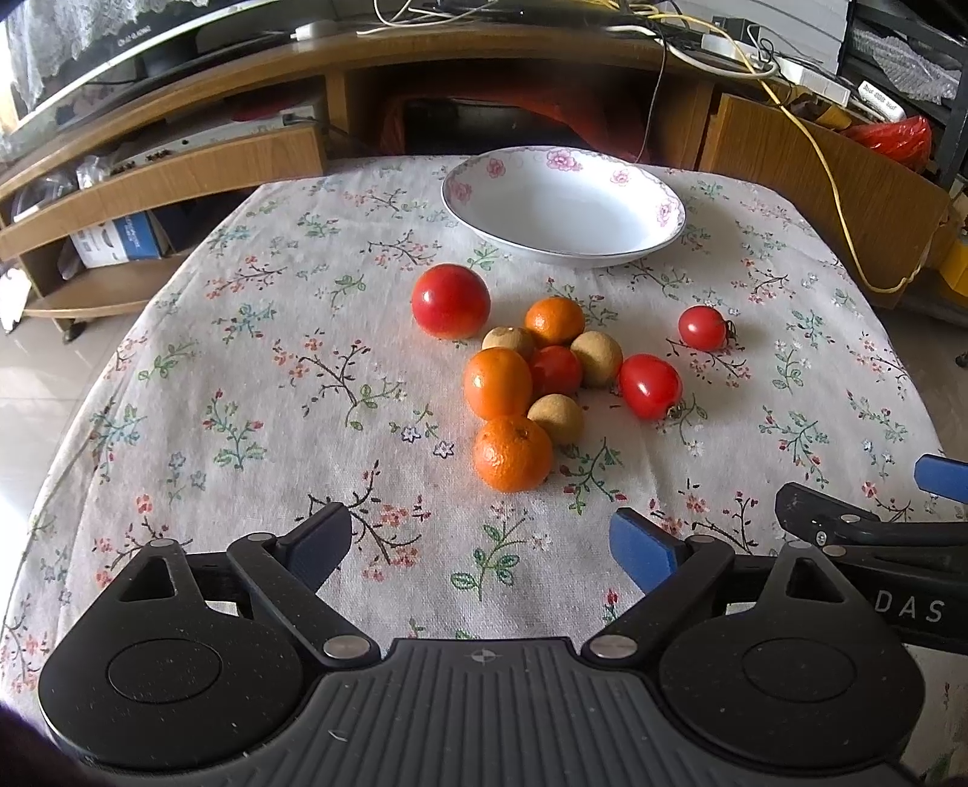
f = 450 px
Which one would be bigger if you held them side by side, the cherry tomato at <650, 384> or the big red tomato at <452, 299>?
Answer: the big red tomato
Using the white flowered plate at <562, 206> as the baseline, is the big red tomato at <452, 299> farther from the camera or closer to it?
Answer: closer
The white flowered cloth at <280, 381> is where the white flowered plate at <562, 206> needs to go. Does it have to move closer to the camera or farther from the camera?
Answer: closer
